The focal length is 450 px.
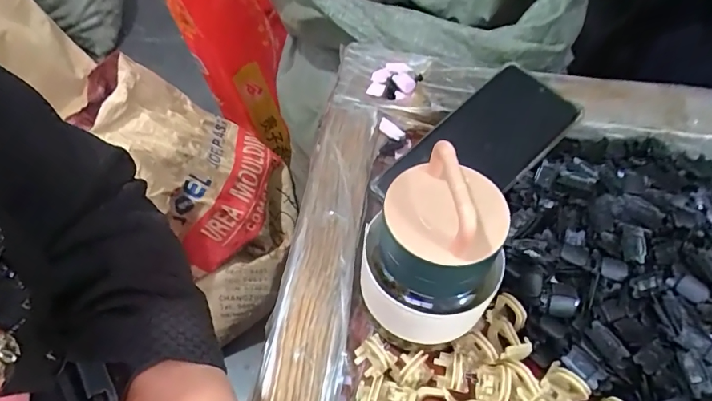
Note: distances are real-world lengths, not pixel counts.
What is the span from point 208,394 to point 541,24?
1.403ft

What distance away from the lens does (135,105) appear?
701mm

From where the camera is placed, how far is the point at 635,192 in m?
0.315

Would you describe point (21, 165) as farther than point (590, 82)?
No

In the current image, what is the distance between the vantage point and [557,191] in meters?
0.328

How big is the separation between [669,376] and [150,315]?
0.927 ft

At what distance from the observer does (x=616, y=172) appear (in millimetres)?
330

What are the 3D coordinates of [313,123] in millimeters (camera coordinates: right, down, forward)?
(-60, -109, 635)

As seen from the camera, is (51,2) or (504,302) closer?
(504,302)

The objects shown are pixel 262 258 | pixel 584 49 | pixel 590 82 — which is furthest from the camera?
pixel 262 258

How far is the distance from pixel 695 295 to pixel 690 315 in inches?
0.53

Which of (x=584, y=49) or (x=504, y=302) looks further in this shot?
(x=584, y=49)

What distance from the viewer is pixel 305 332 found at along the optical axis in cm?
27.4

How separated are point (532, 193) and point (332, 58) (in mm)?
356

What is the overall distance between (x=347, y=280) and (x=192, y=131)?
56.5cm

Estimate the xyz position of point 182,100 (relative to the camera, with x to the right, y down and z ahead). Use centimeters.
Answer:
(-29.4, -16.9, 75.6)

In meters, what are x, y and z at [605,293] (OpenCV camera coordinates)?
(0.156, 0.058, 0.279)

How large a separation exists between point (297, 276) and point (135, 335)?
0.112 m

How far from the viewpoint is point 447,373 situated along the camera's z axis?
27.4 cm

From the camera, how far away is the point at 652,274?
0.917ft

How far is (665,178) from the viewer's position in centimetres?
32.7

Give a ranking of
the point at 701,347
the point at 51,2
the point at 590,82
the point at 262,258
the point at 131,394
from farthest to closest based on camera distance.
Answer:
the point at 51,2
the point at 262,258
the point at 590,82
the point at 701,347
the point at 131,394

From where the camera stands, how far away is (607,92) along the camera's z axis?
385 millimetres
